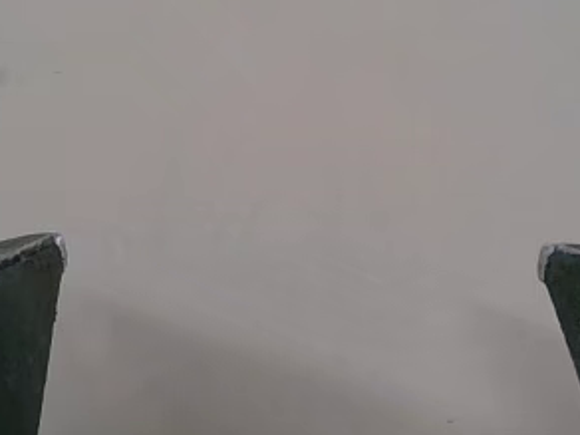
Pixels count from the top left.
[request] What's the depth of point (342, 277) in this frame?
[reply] 126 millimetres
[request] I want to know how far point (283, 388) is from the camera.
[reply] 112 millimetres
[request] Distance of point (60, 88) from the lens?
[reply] 149 millimetres
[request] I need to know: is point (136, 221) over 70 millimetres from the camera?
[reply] Yes
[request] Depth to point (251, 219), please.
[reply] 131 millimetres
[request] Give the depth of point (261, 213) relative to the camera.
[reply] 132 millimetres
